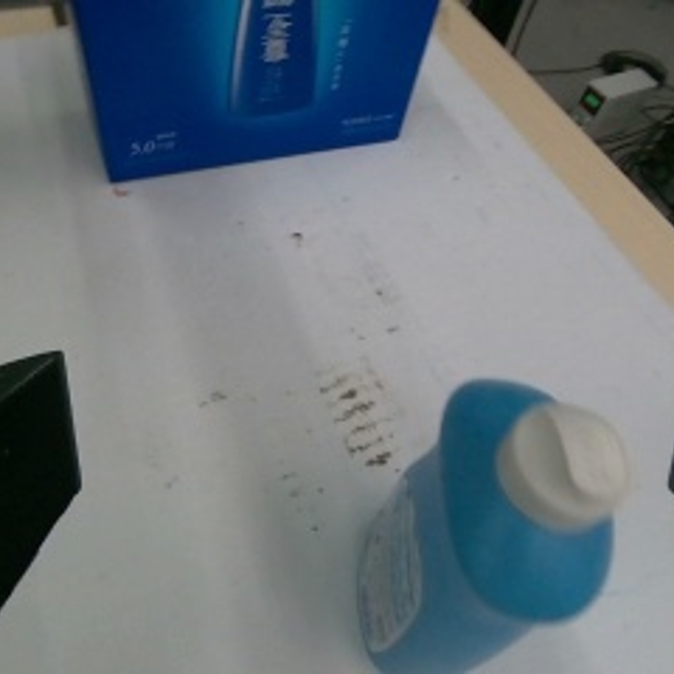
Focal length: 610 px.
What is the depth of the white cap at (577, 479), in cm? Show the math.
Actual span: about 3.3 cm
Endpoints: (519, 421), (610, 512)
Span in the image = sqrt((610 - 519)^2 + (512 - 421)^2) = 129 px
Distance from the camera = focal length * actual span / span in the image = 610 * 3.3 / 129 = 15.6 cm
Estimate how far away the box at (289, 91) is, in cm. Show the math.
Actual span: about 24.3 cm
Endpoints: (91, 91), (411, 91)
Span in the image = 411 - 91 = 320 px
Distance from the camera = focal length * actual span / span in the image = 610 * 24.3 / 320 = 46.3 cm
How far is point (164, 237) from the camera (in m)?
0.437
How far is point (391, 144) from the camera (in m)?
0.529
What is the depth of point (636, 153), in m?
1.678
